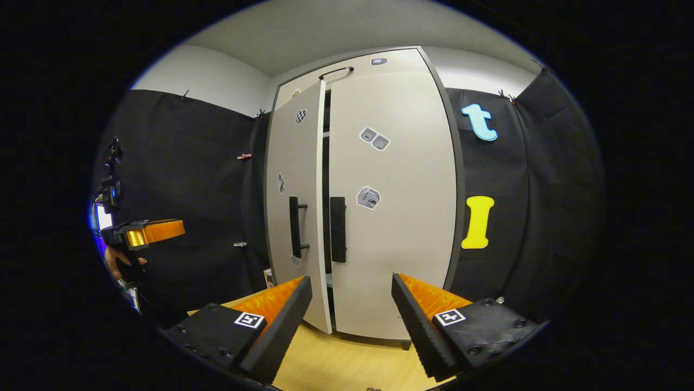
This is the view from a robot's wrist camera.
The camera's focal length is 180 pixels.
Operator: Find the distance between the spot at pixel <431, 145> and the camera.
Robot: 28.1 cm
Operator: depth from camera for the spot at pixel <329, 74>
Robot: 40.2 cm
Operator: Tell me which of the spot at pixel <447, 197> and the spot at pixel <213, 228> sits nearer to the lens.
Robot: The spot at pixel <447, 197>
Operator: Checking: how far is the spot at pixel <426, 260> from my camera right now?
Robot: 29.2 cm
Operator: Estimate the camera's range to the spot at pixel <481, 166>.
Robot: 69.6 cm
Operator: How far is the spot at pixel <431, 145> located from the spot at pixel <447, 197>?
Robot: 11.4 cm
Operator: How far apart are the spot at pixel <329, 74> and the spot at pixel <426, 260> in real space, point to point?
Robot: 62.5 cm
